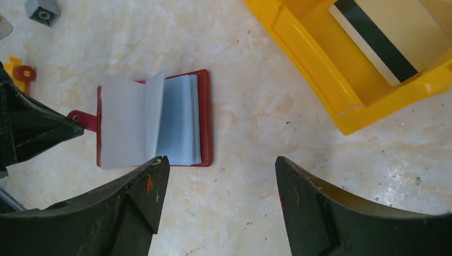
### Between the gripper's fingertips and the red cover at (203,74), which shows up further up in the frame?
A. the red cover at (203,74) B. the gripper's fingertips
A

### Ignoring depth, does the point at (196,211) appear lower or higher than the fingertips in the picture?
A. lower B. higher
A

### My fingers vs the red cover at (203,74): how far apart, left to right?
Left 2.0 centimeters

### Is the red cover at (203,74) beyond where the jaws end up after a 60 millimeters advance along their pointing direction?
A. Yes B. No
A

